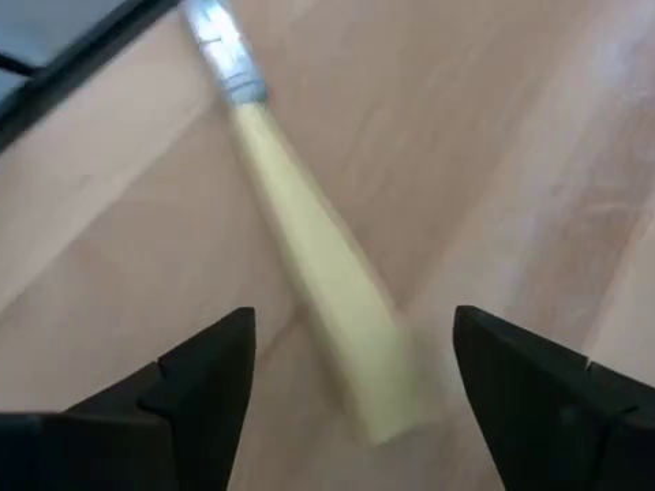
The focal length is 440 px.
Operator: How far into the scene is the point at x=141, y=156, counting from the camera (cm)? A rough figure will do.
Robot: 14 centimeters
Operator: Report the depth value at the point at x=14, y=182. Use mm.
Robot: 136 millimeters
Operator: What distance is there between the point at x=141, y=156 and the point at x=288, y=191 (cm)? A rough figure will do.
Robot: 5 centimeters
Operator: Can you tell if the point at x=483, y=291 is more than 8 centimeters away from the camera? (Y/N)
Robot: Y
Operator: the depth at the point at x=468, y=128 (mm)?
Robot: 148 millimeters
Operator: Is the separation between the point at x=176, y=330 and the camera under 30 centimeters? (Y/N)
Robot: Y
